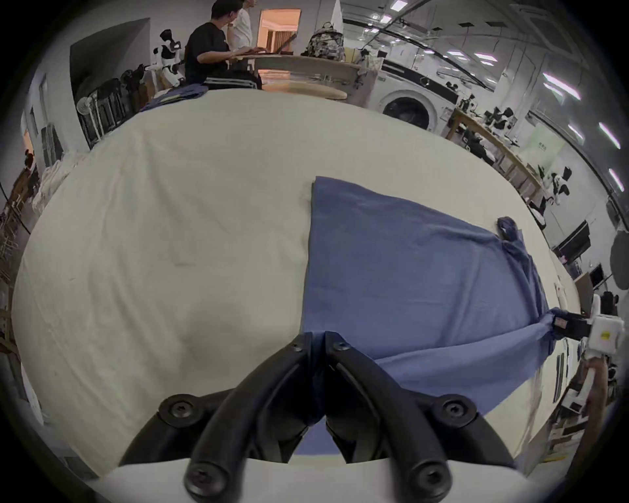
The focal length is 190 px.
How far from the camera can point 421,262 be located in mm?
214

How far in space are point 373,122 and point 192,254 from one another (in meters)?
0.619

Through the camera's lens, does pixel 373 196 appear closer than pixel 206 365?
No

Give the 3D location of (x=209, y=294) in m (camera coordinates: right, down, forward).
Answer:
(-0.098, 0.040, 0.153)

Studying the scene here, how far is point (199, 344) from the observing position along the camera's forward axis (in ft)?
0.424

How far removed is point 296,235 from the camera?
205 millimetres

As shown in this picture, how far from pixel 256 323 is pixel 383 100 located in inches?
55.00

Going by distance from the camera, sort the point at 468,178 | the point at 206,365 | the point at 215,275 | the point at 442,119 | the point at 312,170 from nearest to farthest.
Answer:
the point at 206,365 < the point at 215,275 < the point at 312,170 < the point at 468,178 < the point at 442,119

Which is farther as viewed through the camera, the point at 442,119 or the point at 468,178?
the point at 442,119

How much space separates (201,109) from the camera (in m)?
0.377

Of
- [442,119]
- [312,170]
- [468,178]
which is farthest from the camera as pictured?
[442,119]

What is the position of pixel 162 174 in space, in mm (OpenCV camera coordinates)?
(-242, -123, 216)

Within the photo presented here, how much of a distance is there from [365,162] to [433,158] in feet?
0.976

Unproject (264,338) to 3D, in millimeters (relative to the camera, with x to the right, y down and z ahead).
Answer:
(-43, 74, 145)

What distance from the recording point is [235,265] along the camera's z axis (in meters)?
0.173

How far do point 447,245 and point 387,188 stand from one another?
0.439 ft

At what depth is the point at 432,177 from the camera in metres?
0.355

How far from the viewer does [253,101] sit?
45.1cm

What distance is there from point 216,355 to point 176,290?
73mm

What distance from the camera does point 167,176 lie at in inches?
8.49

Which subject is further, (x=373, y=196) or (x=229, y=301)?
(x=373, y=196)

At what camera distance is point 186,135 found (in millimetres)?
286
